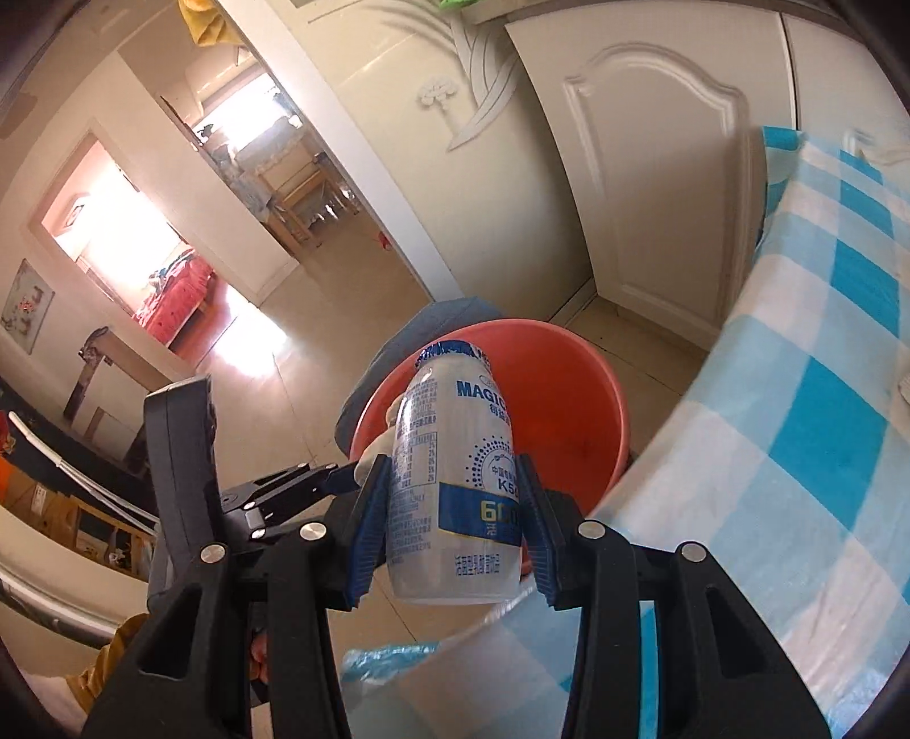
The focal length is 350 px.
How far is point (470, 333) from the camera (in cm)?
30.7
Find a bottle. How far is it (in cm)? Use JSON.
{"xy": [453, 537], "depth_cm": 8.6}
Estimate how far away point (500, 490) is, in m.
0.10
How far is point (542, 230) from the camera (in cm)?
69.3
